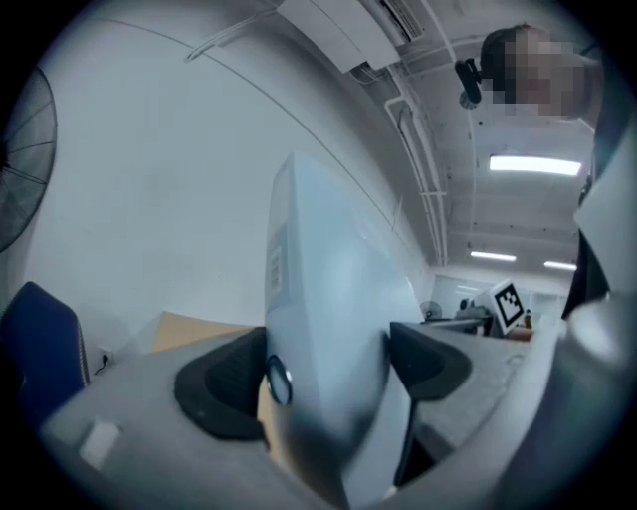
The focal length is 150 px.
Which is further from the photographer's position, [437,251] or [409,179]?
[437,251]

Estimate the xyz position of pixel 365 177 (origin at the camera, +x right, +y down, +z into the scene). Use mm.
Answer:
(503, -899, 1646)

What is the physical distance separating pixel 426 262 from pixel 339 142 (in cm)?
484.3

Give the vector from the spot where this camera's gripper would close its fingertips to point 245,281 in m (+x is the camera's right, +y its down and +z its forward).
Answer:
(-0.500, 0.126, 0.762)

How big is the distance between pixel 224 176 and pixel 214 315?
810 mm

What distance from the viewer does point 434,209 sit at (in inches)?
88.89

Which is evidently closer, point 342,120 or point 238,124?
point 238,124

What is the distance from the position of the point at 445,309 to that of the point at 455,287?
0.766m

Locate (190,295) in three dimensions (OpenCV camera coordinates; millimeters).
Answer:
(-735, 235, 652)

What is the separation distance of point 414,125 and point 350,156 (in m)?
0.804

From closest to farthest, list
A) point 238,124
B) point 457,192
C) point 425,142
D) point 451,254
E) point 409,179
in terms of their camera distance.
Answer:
point 238,124 < point 425,142 < point 457,192 < point 409,179 < point 451,254

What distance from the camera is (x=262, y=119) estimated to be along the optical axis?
0.778 meters

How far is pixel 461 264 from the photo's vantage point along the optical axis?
377.3 cm

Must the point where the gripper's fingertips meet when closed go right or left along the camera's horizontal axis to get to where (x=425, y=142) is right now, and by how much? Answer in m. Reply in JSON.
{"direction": "right", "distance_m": 1.154}

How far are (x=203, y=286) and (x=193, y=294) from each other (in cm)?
7.3

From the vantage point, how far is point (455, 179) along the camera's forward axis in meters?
1.947

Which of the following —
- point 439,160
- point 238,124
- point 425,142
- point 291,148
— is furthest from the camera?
point 439,160

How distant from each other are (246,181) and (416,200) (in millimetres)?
3757

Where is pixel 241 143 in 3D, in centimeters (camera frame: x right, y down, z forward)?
(-50.5, -67.1, 73.3)

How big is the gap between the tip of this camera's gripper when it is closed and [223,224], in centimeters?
88.7

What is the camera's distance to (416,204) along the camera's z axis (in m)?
3.246

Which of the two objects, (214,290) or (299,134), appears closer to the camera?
(214,290)

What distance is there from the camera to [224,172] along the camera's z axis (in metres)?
0.706

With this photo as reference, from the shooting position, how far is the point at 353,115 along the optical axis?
4.592ft

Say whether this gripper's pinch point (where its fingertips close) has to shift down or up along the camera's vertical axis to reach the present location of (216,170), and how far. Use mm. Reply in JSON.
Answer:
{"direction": "up", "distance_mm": 515}

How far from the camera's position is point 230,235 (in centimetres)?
78.5

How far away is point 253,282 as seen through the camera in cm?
90.9
